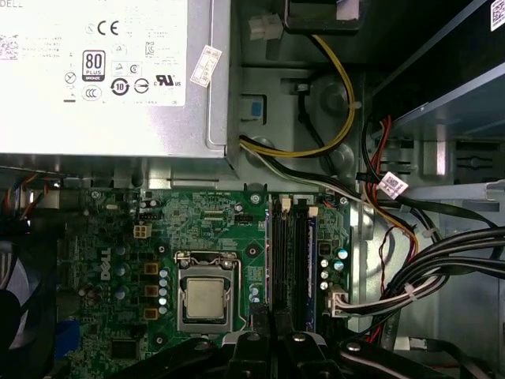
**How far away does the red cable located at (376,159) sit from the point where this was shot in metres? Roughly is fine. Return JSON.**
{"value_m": 0.23}

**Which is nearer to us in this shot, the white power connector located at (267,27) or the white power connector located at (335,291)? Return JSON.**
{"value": "white power connector located at (267,27)"}

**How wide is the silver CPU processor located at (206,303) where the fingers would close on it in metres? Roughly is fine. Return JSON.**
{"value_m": 0.04}

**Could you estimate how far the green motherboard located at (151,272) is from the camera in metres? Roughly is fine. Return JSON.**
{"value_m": 0.25}

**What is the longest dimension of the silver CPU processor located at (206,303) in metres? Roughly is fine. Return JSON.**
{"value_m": 0.07}

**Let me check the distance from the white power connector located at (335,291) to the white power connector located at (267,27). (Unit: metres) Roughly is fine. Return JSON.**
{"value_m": 0.19}

